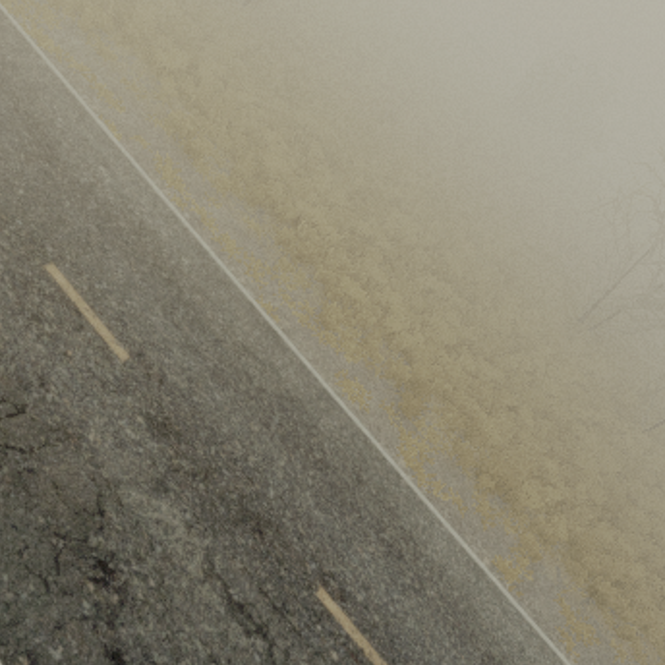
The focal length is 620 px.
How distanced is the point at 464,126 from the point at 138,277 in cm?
3002

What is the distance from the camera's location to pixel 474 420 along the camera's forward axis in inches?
569

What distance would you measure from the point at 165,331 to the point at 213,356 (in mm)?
911

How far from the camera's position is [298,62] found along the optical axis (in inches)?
844

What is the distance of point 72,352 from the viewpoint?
7.76 metres

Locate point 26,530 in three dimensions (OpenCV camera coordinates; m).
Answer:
(-3.23, 2.08, 6.15)

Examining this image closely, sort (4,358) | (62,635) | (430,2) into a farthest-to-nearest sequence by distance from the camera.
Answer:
(430,2), (4,358), (62,635)

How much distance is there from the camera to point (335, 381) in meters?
12.2

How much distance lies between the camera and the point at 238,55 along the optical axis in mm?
19233

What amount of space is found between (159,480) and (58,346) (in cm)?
217

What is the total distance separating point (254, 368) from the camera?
10332 millimetres

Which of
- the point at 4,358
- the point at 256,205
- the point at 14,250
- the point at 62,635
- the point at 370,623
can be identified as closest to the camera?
the point at 62,635

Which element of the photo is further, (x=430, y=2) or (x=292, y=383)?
(x=430, y=2)

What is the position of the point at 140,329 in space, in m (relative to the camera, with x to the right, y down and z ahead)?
(-2.89, -0.05, 8.88)

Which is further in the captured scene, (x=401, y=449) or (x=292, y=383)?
(x=401, y=449)

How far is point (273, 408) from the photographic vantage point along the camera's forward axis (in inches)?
396

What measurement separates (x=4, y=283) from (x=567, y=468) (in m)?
15.4

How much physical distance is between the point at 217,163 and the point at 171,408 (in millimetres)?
7502

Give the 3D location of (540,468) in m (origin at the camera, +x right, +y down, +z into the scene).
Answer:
(4.95, 3.31, 16.35)

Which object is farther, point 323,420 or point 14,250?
point 323,420

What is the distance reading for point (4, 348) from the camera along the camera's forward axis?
7075mm
